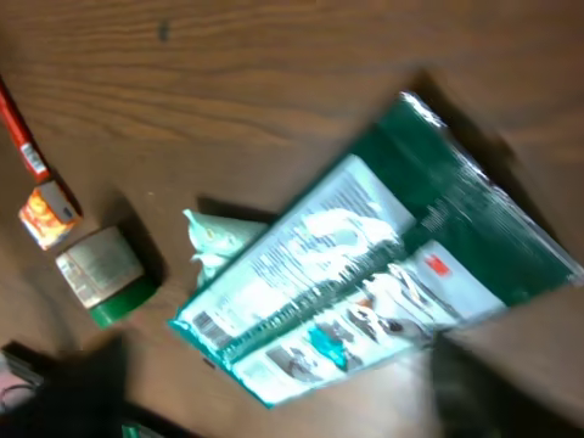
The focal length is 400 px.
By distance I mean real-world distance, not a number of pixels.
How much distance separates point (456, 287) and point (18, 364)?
28.97 inches

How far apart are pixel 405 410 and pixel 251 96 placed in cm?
27.3

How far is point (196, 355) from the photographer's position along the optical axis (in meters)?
0.432

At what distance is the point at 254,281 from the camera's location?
0.973 feet

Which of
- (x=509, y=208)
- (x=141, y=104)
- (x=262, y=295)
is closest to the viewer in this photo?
(x=509, y=208)

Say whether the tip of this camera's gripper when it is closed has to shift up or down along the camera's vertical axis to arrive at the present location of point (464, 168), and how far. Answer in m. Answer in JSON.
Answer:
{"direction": "up", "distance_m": 0.061}

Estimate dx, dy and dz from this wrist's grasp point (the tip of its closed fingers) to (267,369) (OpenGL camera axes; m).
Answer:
(-0.018, -0.098, -0.253)

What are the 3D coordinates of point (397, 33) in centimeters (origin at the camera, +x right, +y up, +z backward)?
(5.8, 10.3, -22.1)

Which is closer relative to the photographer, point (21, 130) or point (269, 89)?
point (269, 89)

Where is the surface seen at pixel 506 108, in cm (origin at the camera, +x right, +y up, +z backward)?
(11.3, 5.8, -21.2)

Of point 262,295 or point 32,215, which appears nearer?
point 262,295

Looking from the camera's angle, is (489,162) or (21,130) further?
(21,130)

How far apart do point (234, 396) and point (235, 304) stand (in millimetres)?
168

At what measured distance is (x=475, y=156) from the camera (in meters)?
0.227

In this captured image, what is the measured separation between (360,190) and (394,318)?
3.68 inches

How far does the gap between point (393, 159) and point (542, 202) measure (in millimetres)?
84

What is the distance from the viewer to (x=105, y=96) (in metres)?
0.345

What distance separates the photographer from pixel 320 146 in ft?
0.881

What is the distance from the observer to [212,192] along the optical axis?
0.329m

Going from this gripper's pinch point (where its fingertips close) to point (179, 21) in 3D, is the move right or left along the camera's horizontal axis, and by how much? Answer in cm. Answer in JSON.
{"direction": "left", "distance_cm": 7.7}

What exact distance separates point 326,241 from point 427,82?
0.111 meters

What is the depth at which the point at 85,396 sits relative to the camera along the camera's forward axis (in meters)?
0.076

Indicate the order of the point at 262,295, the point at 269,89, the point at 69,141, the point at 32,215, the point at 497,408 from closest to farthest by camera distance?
the point at 497,408, the point at 269,89, the point at 262,295, the point at 69,141, the point at 32,215

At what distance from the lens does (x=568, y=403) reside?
25.7 cm

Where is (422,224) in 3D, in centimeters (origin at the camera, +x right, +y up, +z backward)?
(7.5, -0.3, -23.1)

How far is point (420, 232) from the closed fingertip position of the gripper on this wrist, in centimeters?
16.1

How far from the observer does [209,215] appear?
12.69 inches
